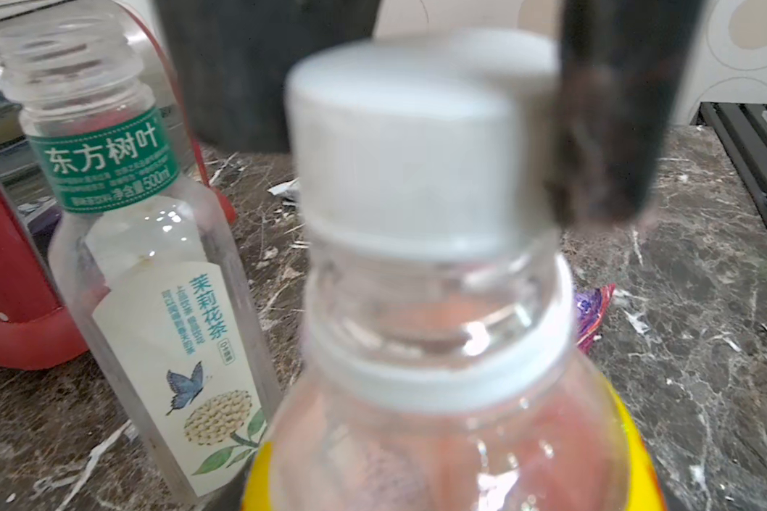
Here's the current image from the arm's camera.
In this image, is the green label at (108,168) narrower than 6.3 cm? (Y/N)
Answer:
Y
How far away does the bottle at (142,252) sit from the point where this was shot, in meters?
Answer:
Approximately 0.18 m
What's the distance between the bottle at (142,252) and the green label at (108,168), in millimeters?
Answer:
Approximately 30 mm
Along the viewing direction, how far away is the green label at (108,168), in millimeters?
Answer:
Approximately 165 mm
